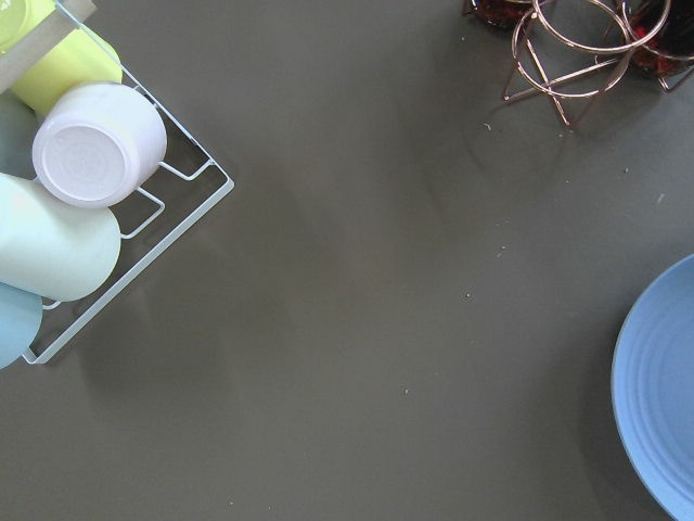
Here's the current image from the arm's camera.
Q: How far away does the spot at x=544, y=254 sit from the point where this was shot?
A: Its depth is about 408 mm.
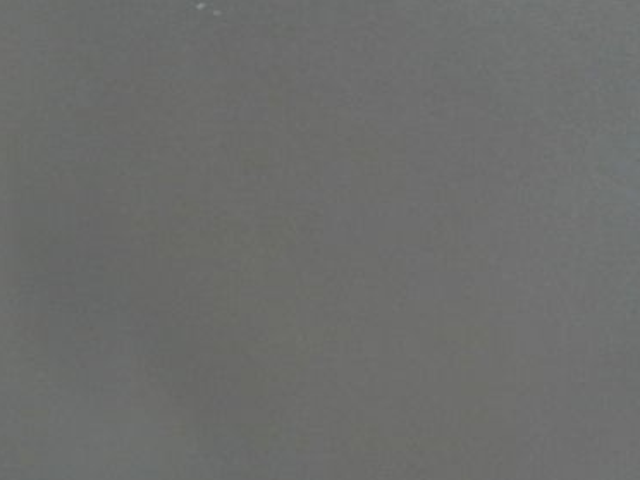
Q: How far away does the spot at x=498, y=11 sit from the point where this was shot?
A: Its depth is about 216 mm.
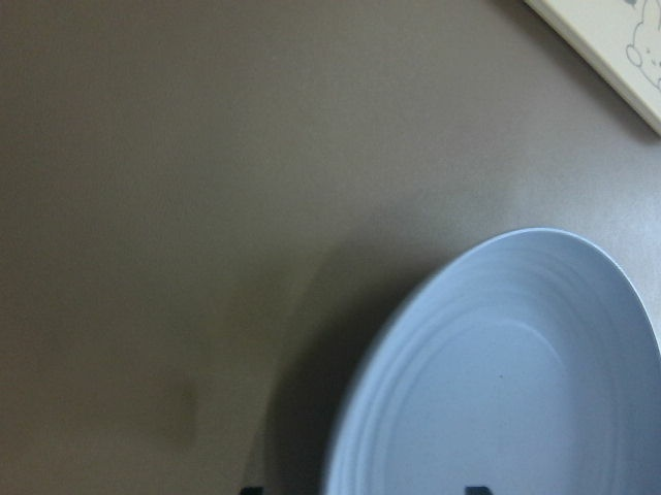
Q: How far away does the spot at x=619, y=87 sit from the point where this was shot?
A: Its depth is about 306 mm.
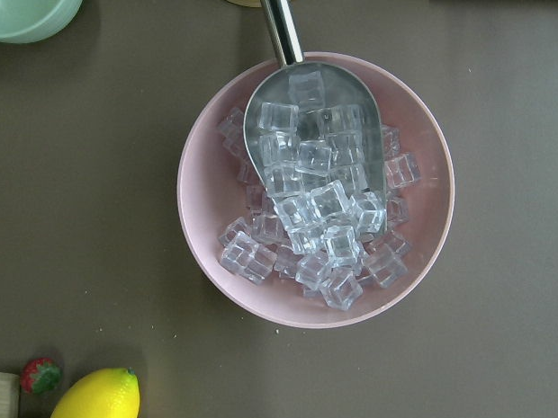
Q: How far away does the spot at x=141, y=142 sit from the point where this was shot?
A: Its depth is about 403 mm.
